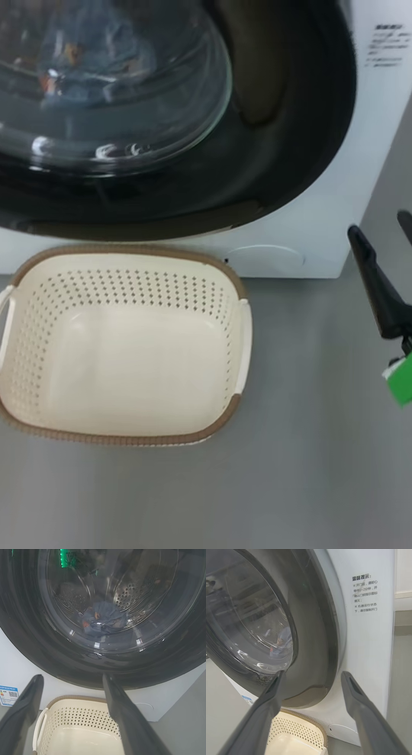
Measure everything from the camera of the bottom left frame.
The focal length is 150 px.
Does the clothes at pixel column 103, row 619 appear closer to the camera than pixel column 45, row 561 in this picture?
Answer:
No
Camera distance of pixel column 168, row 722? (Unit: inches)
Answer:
24.4 in
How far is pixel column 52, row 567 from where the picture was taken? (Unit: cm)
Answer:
26.7 cm
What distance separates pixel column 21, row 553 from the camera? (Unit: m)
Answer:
0.219 m
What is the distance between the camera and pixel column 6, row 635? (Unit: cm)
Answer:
27.6 cm
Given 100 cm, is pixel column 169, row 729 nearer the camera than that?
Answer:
Yes
